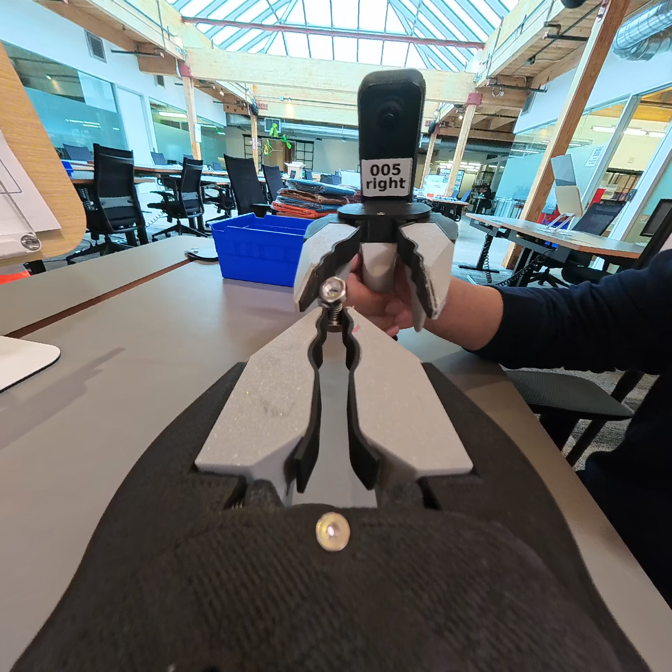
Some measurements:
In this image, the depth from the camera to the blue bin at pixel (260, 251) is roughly 51.9 cm.
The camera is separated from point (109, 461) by 20.6 cm.
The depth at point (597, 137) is 421.1 cm.
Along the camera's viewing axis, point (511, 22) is 447.3 cm out.
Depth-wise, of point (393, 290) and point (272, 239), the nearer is point (393, 290).
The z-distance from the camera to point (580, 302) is 32.7 cm.
